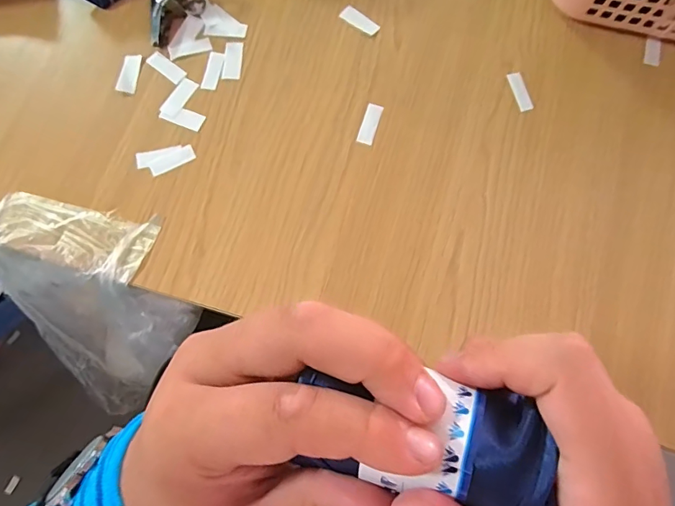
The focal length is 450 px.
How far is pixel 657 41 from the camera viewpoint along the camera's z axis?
0.363 metres

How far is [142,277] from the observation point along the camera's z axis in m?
0.326

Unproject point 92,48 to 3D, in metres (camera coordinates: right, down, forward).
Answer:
(-0.200, -0.167, 0.385)

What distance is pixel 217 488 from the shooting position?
0.161 metres

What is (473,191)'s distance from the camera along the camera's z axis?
1.097ft

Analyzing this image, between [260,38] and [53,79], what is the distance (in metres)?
0.166

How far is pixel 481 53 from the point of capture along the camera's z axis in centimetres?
36.7

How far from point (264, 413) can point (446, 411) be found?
58mm

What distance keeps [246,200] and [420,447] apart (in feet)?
0.815

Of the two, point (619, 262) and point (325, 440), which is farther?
point (619, 262)

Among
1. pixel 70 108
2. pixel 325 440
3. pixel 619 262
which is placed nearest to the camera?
pixel 325 440

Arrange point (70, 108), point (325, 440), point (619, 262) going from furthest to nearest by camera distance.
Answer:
1. point (70, 108)
2. point (619, 262)
3. point (325, 440)

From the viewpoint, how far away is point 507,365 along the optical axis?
0.141 m

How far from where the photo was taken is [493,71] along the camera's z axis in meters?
0.362

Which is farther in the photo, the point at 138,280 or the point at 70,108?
the point at 70,108

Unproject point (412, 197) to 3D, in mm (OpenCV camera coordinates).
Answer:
(56, -40, 334)

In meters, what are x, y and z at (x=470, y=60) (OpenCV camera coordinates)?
(0.107, -0.153, 0.365)

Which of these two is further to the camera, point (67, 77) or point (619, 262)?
point (67, 77)

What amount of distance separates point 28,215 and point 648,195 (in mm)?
461

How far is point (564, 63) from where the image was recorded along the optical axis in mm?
362

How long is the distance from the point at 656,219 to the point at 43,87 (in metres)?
0.478

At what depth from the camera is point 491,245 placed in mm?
324

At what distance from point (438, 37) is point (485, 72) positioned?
49mm
